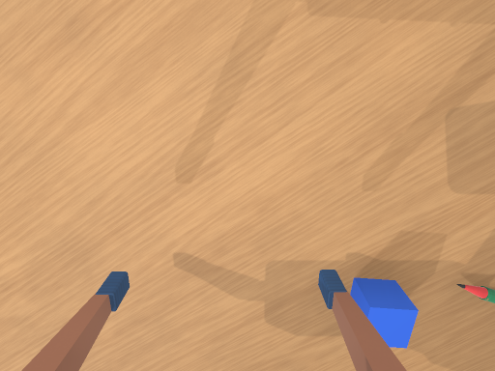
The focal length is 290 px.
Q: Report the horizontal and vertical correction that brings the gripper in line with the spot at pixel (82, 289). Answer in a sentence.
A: Shift 10.6 cm to the left and 3.7 cm down.
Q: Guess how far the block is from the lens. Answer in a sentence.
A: The depth is 17.9 cm.
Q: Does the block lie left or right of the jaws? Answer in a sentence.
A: That's right.
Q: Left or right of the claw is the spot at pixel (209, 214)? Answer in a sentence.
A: I'm going with left.
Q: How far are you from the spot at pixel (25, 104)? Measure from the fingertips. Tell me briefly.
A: 15.5 cm from the fingertips.
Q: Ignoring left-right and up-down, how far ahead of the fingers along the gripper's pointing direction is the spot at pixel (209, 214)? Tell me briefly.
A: 3.7 cm.
